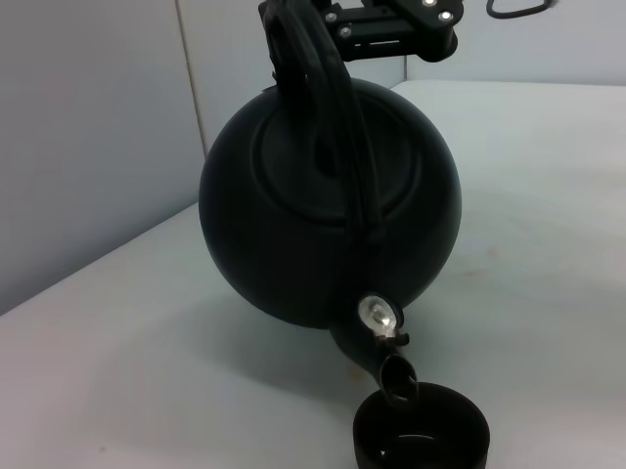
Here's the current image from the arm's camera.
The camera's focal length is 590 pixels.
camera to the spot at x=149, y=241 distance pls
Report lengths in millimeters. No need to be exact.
Approximately 466 mm.
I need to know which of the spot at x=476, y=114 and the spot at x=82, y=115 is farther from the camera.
That's the spot at x=476, y=114.
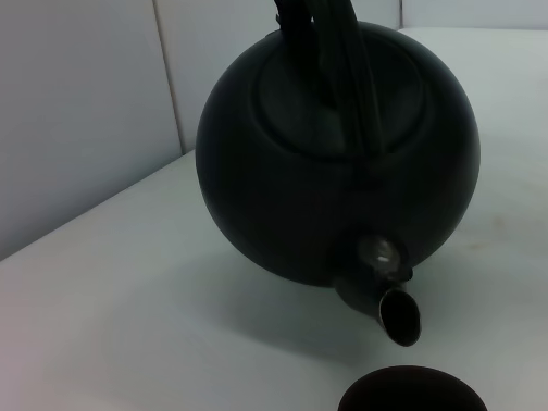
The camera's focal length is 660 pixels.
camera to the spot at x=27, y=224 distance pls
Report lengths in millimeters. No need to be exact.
Approximately 444 mm.
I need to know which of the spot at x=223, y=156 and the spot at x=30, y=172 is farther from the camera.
That's the spot at x=30, y=172.
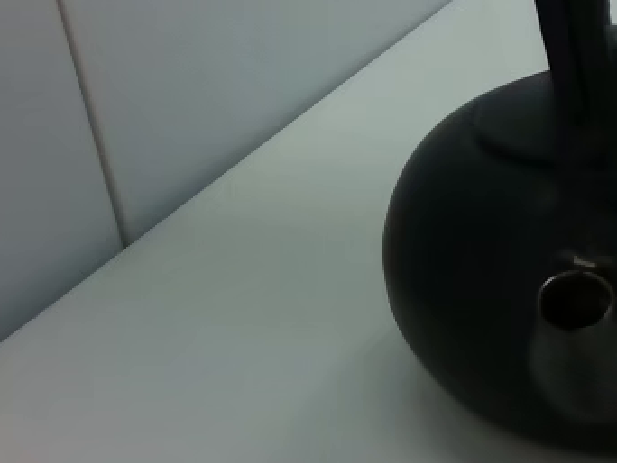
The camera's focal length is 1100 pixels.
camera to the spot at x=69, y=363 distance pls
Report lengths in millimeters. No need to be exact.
Approximately 410 mm.
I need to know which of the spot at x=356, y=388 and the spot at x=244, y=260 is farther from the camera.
That's the spot at x=244, y=260.
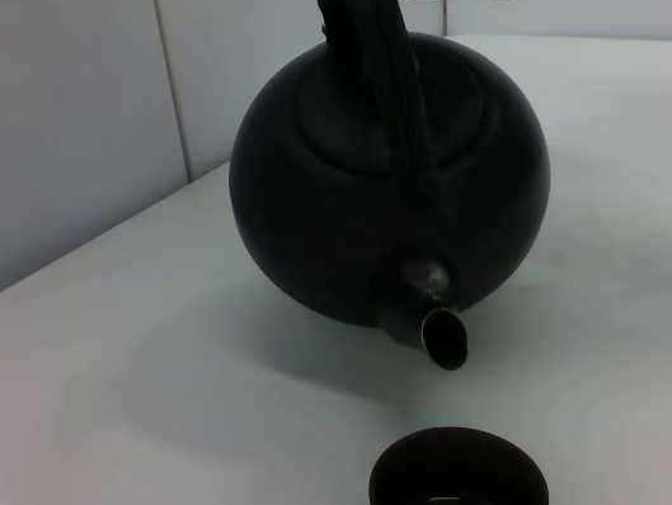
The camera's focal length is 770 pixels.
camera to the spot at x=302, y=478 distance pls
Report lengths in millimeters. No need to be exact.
Approximately 278 mm.
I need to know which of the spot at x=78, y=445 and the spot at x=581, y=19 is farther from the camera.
That's the spot at x=581, y=19.
